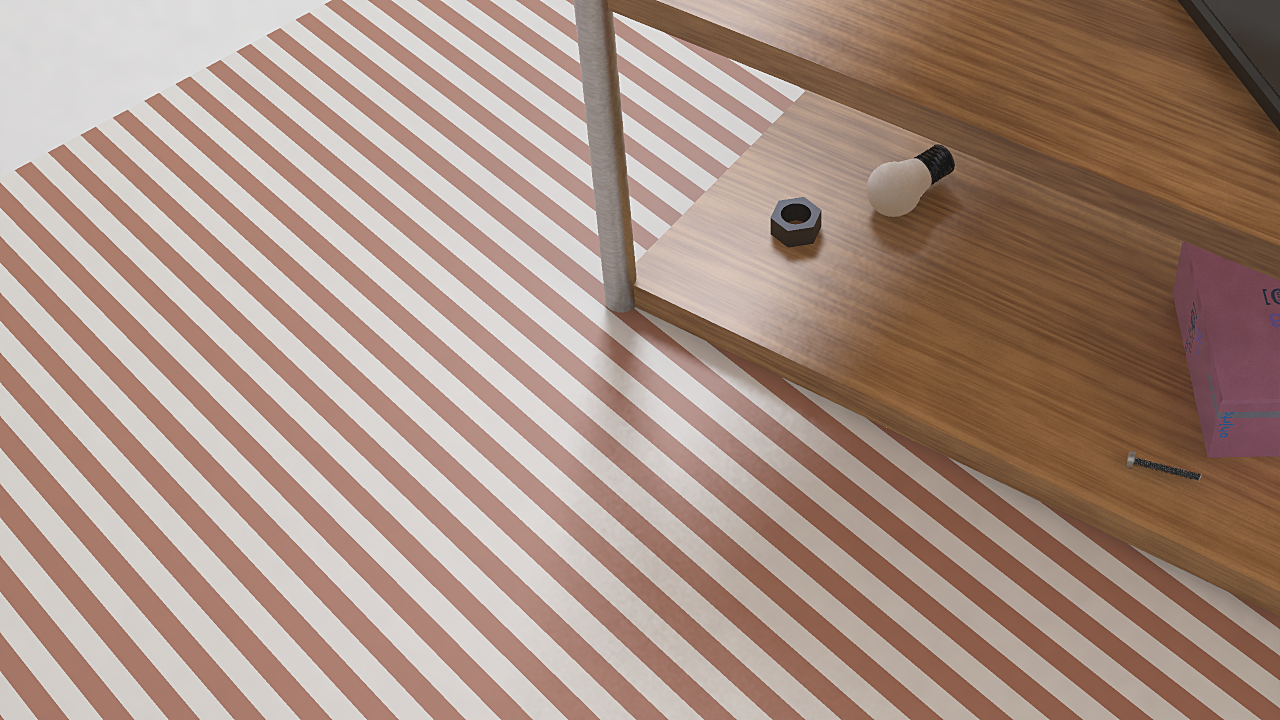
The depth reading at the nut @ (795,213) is 27.9 inches.
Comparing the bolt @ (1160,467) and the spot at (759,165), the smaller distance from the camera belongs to the bolt @ (1160,467).
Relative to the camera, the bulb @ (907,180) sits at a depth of 27.4 inches.
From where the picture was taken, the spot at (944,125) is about 21.7 inches away.
